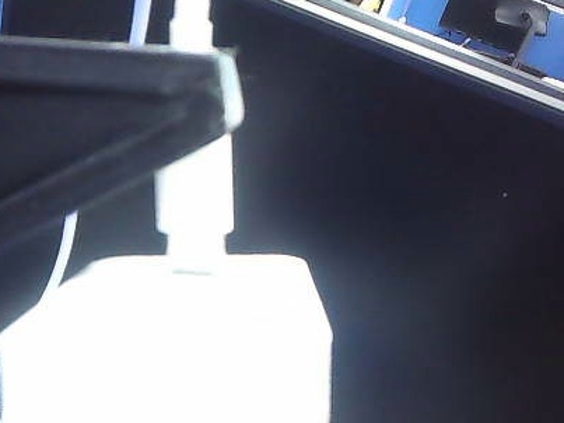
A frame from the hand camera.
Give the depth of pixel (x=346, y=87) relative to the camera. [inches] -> 13.3 inches
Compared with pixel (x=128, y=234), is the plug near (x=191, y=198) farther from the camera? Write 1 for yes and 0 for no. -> 0
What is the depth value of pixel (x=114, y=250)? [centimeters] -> 44.0 centimeters
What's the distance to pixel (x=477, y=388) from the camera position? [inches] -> 15.0 inches
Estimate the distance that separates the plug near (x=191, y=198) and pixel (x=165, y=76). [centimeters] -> 1.8 centimeters
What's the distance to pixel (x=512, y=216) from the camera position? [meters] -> 0.334 meters
